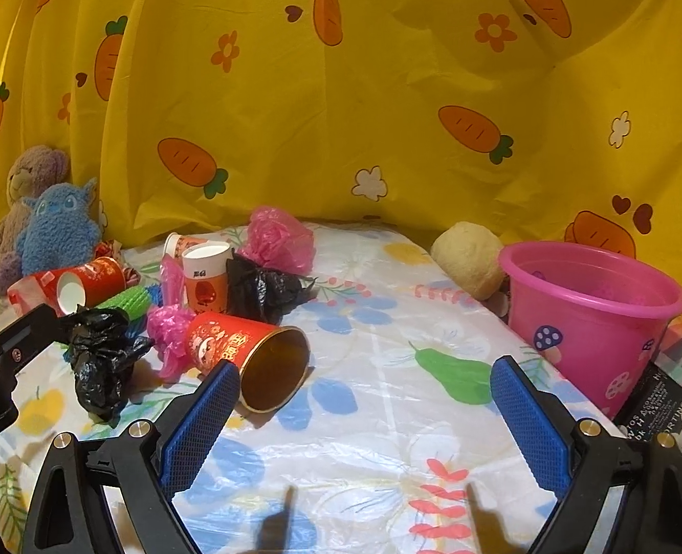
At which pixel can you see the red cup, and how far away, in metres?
(247, 354), 0.190 metres

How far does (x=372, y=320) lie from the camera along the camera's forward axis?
332 millimetres

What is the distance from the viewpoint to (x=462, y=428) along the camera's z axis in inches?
7.63

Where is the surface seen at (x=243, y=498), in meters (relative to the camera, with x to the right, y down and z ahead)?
(-0.060, 0.130, 0.147)

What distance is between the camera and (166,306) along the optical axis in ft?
0.842

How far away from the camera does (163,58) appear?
0.426 m

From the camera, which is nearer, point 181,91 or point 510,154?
point 181,91

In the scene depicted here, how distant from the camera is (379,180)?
0.514 metres

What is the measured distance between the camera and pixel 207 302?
0.981ft

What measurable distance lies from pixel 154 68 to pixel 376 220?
1.757 ft

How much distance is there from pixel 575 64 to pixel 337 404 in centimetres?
69.9

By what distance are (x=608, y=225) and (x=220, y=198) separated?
2.365ft

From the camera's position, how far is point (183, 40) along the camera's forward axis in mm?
426

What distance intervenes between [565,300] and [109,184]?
677 mm

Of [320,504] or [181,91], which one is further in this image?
[181,91]

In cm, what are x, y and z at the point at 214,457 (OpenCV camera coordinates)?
(-8.6, 11.8, 17.3)

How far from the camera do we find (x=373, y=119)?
48.4 cm

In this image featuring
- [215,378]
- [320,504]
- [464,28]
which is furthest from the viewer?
[464,28]
